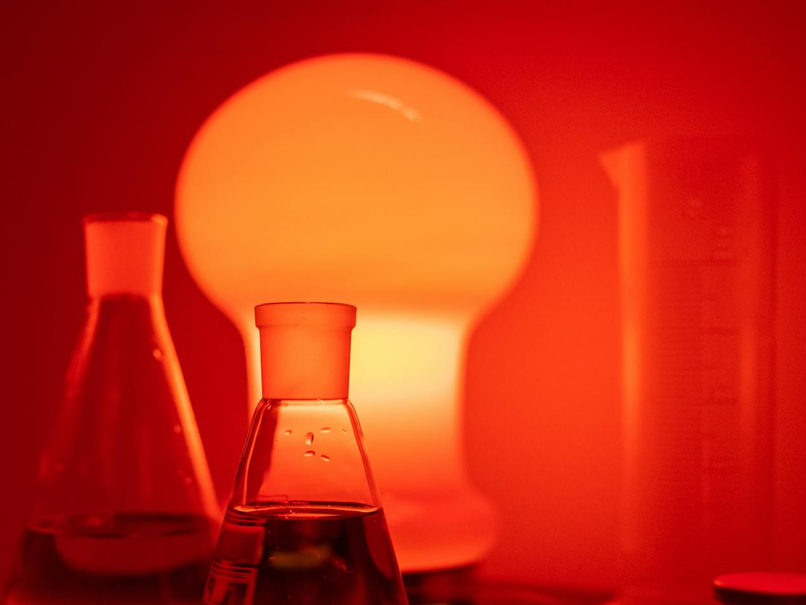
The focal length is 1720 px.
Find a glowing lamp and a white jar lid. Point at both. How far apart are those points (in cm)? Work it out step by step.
Glowing lamp: at (371, 246), depth ≈ 59.6 cm
White jar lid: at (776, 590), depth ≈ 46.2 cm
Gap across the image ≈ 15.0 cm
Depth gap = 59.6 - 46.2 = 13.4 cm
Straight-line distance = √(gap across the image² + depth gap²) = √(15.0² + 13.4²) = 20.1 cm
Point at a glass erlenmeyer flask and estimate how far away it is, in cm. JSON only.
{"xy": [116, 479], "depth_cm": 58.7}
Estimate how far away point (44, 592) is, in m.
0.558
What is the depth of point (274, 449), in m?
0.513
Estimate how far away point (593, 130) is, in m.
0.689
